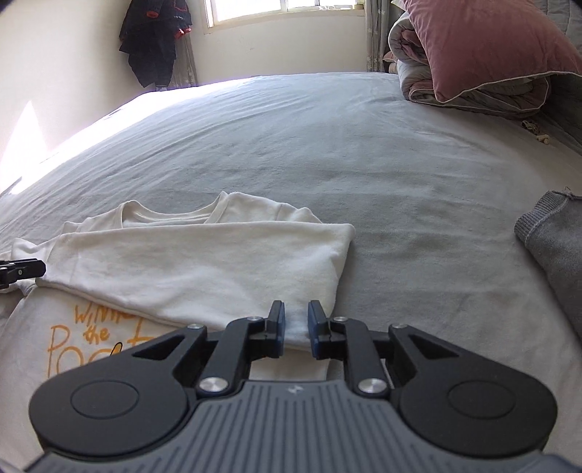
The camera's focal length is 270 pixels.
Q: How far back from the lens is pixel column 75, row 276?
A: 0.204 m
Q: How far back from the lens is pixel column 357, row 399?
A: 0.051 m
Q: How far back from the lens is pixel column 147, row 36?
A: 1.506 m
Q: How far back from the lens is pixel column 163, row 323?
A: 0.171 m
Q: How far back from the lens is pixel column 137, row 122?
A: 0.797 m
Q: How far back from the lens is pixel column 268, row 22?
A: 1.749 m
